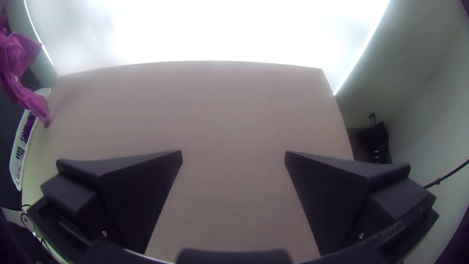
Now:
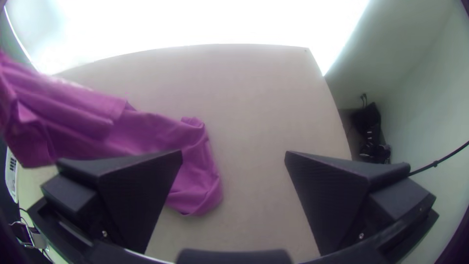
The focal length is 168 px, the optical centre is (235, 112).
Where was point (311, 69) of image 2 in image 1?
[323, 88]
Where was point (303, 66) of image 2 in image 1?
[315, 86]
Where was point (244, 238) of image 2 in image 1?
[252, 242]
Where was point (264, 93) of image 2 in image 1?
[279, 110]
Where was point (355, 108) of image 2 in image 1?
[363, 127]
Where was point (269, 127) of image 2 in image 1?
[282, 142]
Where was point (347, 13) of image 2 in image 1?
[358, 35]
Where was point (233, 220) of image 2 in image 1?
[244, 225]
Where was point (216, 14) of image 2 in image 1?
[235, 32]
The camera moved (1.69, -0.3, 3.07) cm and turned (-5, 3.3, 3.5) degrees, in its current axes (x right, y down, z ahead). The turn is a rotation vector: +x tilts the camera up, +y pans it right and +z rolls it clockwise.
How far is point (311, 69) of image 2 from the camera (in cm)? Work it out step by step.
In image 1: (323, 88)
Lens distortion: too large to triangulate
Depth ≈ 44.5 cm
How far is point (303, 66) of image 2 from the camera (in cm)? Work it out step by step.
In image 1: (315, 86)
Lens distortion: too large to triangulate
Depth ≈ 44.8 cm
